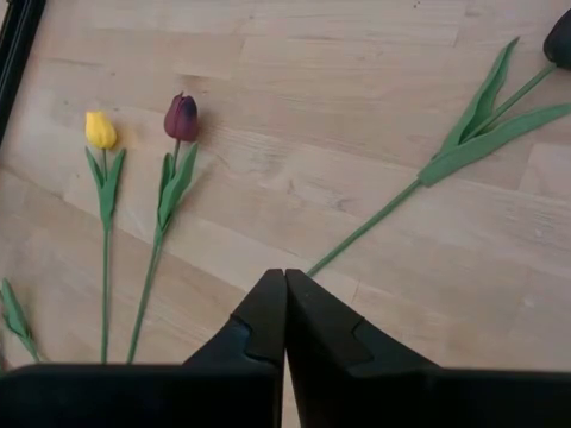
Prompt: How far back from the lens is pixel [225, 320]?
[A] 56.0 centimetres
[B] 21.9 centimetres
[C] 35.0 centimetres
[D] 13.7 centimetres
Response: [C]

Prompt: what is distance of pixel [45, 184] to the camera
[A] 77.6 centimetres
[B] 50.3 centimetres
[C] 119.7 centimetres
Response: [B]

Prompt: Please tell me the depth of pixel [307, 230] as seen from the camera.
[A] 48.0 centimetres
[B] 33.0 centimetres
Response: [B]

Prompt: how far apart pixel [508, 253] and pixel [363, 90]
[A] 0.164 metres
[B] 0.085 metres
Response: [A]

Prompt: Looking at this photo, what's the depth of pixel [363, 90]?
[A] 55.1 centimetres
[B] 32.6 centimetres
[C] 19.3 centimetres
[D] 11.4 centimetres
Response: [B]

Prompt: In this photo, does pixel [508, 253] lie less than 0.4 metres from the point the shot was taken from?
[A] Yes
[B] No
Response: [A]

